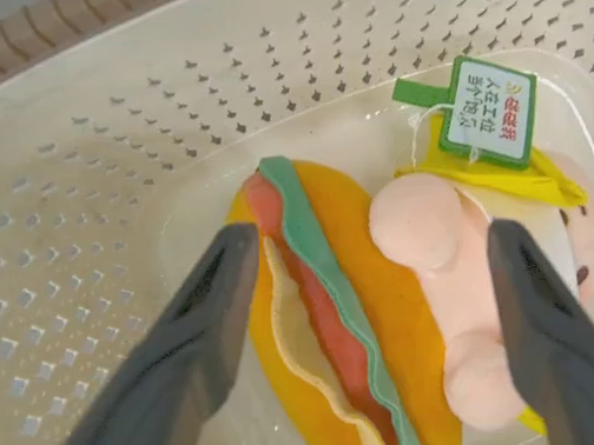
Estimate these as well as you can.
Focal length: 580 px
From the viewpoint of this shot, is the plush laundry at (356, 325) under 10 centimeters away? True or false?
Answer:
false
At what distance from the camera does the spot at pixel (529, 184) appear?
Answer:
around 21.6 centimeters
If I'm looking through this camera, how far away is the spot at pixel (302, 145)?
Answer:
around 28.6 centimeters
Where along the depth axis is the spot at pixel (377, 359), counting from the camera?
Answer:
around 20.1 centimeters
